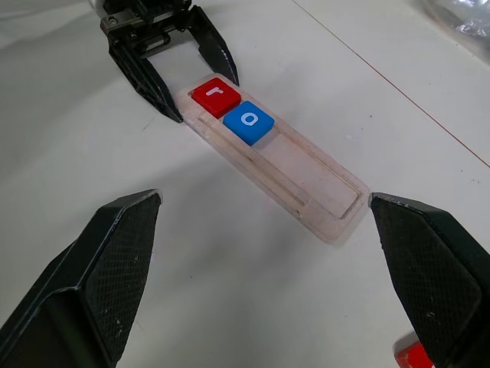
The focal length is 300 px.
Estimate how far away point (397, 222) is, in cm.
8.5
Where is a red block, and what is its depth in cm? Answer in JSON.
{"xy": [215, 96], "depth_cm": 25.7}
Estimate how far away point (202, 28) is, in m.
0.270
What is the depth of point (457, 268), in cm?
6.2
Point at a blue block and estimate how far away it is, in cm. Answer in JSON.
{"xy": [246, 120], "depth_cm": 25.1}
